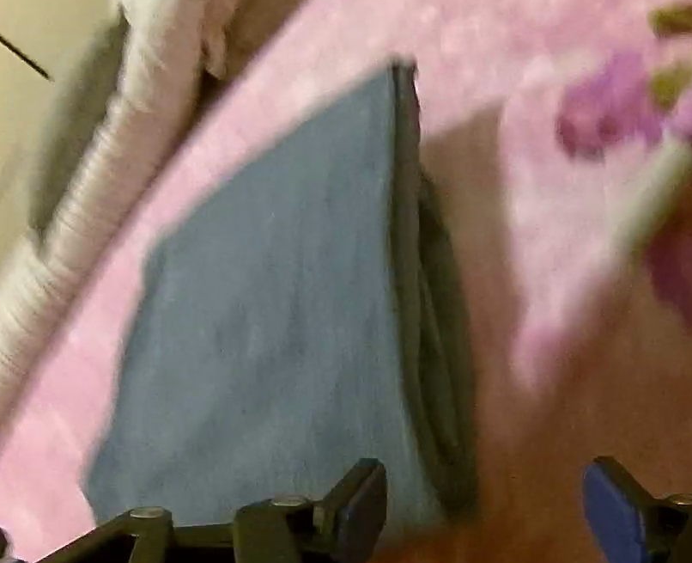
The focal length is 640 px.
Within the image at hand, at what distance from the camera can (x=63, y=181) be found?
37.43 inches

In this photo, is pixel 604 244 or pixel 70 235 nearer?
pixel 604 244

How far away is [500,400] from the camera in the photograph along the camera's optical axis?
0.235 metres

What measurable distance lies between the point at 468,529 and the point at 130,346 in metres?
0.282

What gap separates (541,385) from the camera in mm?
233

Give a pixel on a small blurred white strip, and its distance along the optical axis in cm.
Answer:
(653, 196), 22.1 cm

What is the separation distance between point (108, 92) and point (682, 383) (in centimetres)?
93.8

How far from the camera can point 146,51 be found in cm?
88.0

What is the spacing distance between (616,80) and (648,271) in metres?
0.099

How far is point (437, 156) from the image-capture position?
36.3cm

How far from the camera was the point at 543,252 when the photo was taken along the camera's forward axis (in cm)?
25.4

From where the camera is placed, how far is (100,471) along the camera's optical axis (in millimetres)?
418

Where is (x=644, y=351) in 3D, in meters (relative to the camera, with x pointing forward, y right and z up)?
(0.239, 0.121, -0.028)

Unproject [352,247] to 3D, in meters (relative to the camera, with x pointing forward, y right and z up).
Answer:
(0.271, 0.003, 0.014)

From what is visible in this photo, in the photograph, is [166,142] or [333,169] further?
[166,142]

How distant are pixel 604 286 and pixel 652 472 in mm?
97

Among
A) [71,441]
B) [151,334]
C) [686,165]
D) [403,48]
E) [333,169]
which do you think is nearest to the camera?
[686,165]

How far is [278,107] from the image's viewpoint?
2.277 feet
